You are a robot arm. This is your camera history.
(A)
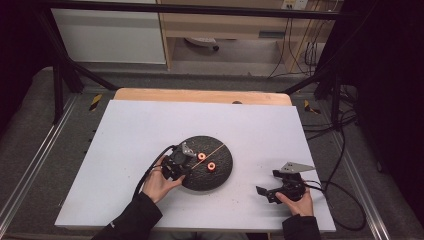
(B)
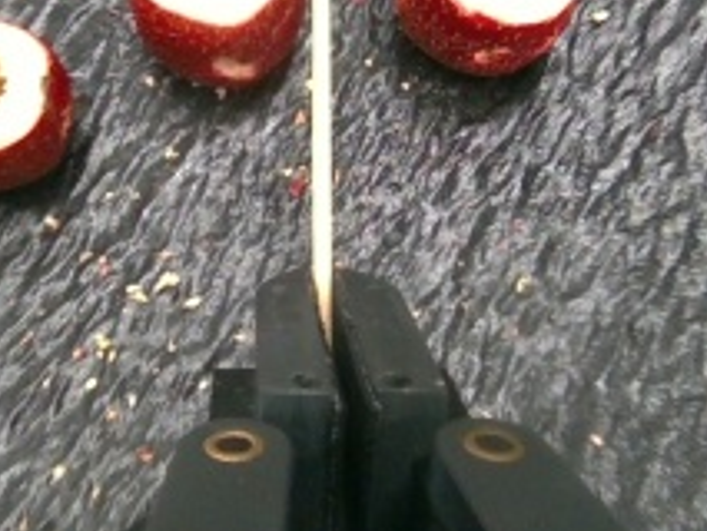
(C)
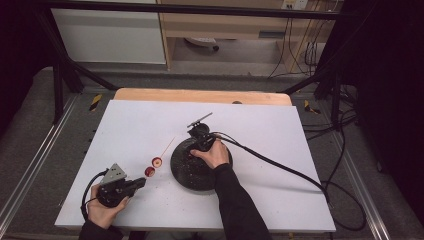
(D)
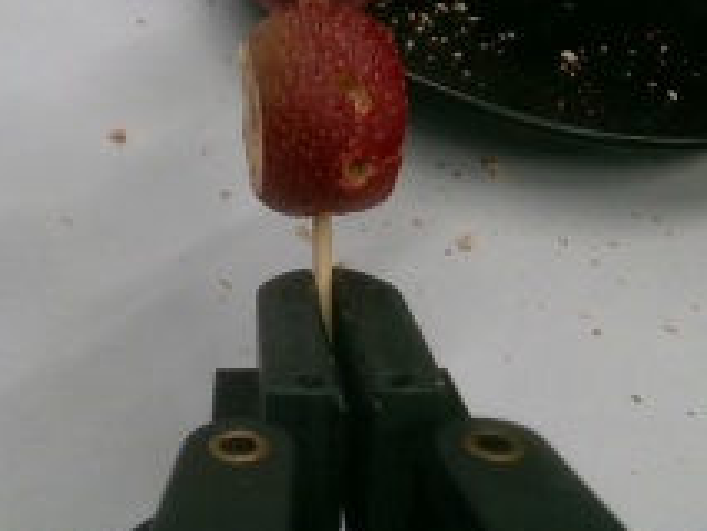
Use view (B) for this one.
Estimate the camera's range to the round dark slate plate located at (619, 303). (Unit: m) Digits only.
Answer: 0.129
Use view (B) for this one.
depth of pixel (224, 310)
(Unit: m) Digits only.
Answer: 0.124
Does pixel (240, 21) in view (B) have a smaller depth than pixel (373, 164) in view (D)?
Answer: no
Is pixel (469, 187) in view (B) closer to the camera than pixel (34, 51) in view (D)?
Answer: yes
